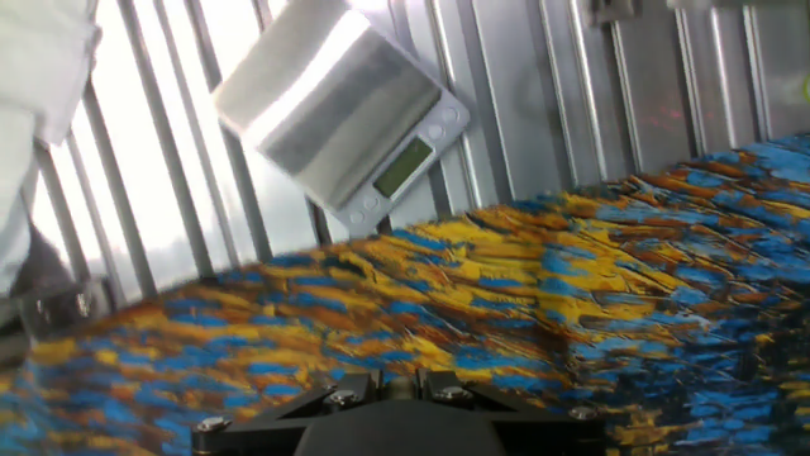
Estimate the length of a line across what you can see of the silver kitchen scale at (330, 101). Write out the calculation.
True size ~ 12.1 cm
Edges: (259, 40), (420, 178)
Size in the image = sqrt((420 - 259)**2 + (178 - 40)**2) = 212 px
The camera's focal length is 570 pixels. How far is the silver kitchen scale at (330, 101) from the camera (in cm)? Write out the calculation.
Distance = focal length * true size / size in the image = 570 * 12.1 / 212 = 32.5 cm
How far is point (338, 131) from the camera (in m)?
0.337
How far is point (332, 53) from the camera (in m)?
0.328
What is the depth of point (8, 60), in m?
0.346
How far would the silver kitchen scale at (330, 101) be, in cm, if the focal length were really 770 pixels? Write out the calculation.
Distance = focal length * true size / size in the image = 770 * 12.1 / 212 = 43.9 cm
